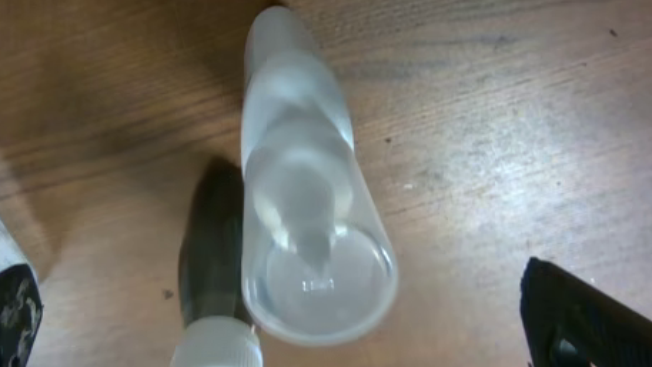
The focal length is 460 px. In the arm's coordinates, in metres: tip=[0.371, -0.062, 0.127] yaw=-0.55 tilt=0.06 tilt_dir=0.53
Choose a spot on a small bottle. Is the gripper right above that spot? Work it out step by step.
Small bottle: pixel (318, 264)
Spot straight below the gripper: (261, 291)
Gap right in the image ≈ 0.011 m
Gap up in the image ≈ 0.010 m
Image right, in the arm's axes = (cos(yaw), sin(yaw)) = (cos(-0.55), sin(-0.55)) = (0.853, -0.523)
Image up, in the arm's axes = (-sin(yaw), cos(yaw)) = (0.523, 0.853)
Move = gap right × image right + gap up × image up = 0.011 × (0.853, -0.523) + 0.010 × (0.523, 0.853) = (0.015, 0.003) m
New position = tip + move = (0.371, -0.062) + (0.015, 0.003) = (0.386, -0.059) m
Length of the move = √(0.015² + 0.003²) = 0.015 m
Lined up (within 0.02 m)? 0.015 < 0.02, so yes
